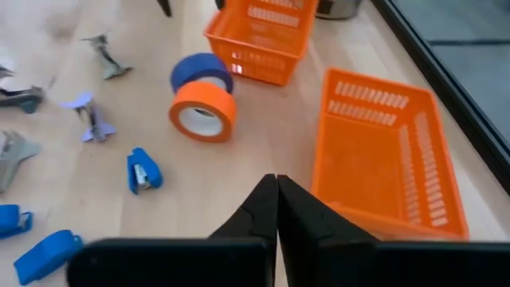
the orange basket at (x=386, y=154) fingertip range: 21.8 cm
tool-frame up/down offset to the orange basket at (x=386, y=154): down by 5.5 cm
